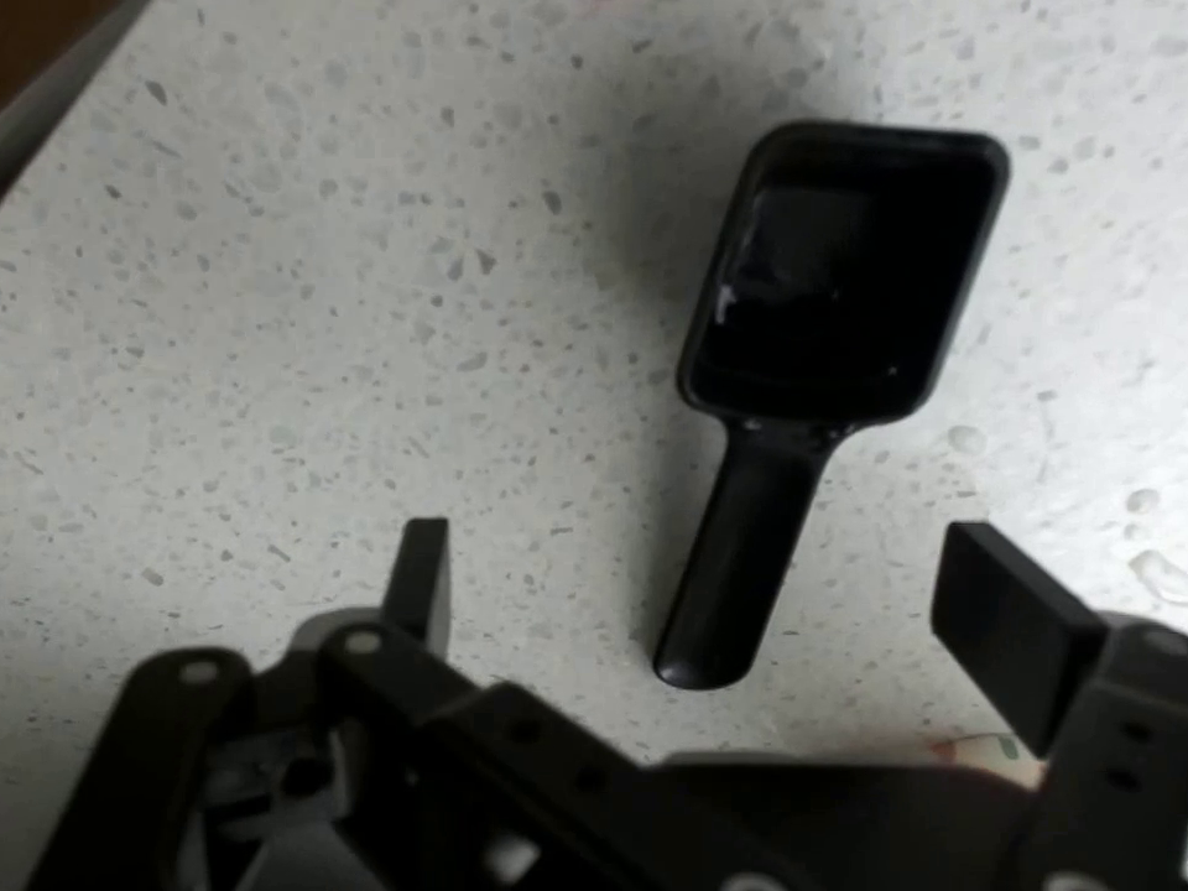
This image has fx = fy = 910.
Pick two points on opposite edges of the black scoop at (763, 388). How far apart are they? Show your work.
True size ≈ 3.8 cm
Edge pixels: (680, 361), (875, 426)
Size in the image = √((875 − 680)² + (426 − 361)²) = 206 px
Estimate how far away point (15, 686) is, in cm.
24.7
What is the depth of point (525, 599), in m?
0.220
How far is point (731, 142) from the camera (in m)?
0.156
